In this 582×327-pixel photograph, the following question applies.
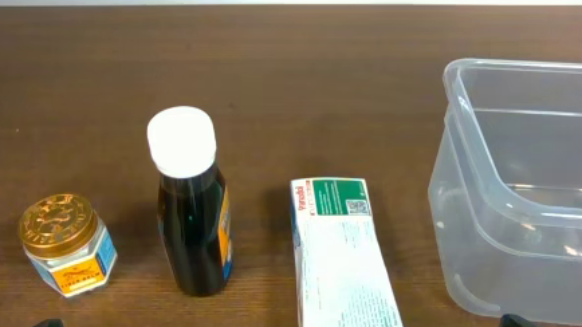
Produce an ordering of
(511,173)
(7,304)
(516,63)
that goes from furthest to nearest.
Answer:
(511,173), (516,63), (7,304)

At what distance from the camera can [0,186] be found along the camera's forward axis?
32.4 centimetres

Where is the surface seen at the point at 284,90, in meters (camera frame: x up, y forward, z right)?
(0.071, 0.431, -0.006)

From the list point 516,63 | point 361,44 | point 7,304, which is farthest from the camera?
point 361,44

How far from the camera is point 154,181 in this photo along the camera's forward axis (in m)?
0.33

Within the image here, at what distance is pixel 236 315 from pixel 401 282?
10.3cm

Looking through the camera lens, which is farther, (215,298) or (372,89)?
(372,89)

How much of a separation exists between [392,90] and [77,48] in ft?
1.14

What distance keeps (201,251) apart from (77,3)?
19.62 inches

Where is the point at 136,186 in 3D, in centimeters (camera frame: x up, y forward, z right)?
(-1.8, 32.7, -11.7)

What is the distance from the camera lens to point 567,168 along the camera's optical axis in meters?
0.32

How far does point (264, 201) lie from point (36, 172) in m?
0.18

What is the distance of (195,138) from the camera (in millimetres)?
196

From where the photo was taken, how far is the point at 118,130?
0.38 metres

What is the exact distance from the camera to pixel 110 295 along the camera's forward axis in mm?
256

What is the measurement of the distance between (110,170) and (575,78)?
12.99 inches

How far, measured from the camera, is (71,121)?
0.39 metres

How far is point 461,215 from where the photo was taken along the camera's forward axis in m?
0.25

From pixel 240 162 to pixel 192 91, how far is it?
0.387 feet

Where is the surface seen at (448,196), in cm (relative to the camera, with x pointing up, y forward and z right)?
(-2.1, 27.3, 9.9)

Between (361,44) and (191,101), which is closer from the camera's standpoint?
(191,101)

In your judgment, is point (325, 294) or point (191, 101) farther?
point (191, 101)

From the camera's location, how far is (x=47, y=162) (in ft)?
1.14
